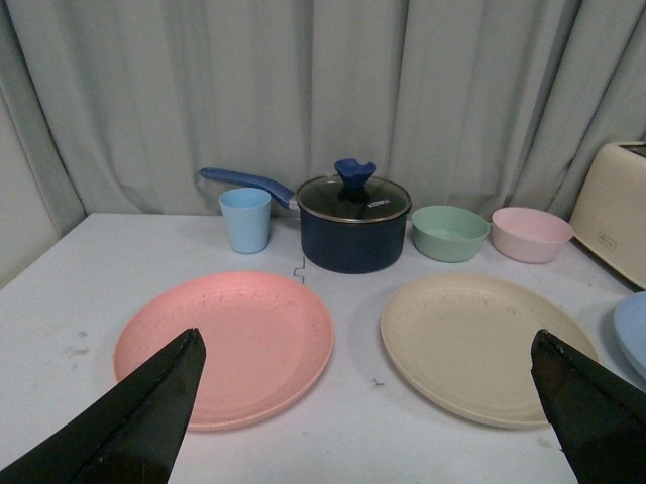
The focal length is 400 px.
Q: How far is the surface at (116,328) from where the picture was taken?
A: Approximately 0.476 m.
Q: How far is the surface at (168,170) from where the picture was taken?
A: Approximately 0.654 m.
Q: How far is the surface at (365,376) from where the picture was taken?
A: Approximately 0.417 m.
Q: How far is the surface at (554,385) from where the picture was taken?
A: Approximately 0.090 m.
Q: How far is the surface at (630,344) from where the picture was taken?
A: Approximately 0.437 m.
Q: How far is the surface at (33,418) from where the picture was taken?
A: Approximately 0.370 m.
